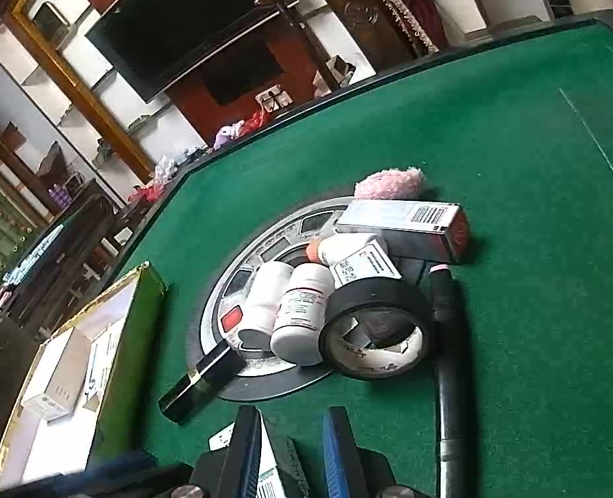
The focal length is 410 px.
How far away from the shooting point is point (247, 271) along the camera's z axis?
375 mm

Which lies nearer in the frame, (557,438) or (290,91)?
(557,438)

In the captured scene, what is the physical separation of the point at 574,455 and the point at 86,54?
317.1 cm

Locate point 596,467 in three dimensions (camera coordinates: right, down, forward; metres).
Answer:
(0.119, 0.081, 0.115)

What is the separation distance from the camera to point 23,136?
2.883 meters

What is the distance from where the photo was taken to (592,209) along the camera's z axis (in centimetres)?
21.1

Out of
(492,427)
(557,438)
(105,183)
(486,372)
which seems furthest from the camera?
(105,183)

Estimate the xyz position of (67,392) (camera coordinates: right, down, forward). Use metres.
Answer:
(-0.260, 0.147, 0.369)

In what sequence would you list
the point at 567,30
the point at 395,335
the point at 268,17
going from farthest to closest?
the point at 268,17 → the point at 567,30 → the point at 395,335

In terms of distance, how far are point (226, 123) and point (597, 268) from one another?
267.1 cm

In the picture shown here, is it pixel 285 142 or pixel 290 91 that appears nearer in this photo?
pixel 285 142

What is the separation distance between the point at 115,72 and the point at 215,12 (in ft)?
3.104

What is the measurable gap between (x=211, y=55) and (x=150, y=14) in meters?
0.476

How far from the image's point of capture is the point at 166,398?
274mm

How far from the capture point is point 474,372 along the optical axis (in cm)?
18.3

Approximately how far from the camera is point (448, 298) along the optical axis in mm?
214

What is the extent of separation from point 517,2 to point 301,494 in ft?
7.300

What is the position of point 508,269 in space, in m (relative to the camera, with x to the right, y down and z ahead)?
(0.118, 0.009, 0.218)

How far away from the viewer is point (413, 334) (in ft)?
0.682

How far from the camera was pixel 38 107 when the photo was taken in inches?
103.24

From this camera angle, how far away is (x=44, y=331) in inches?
61.85

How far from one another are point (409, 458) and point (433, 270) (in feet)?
0.366

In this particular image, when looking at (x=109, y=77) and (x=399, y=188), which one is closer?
(x=399, y=188)
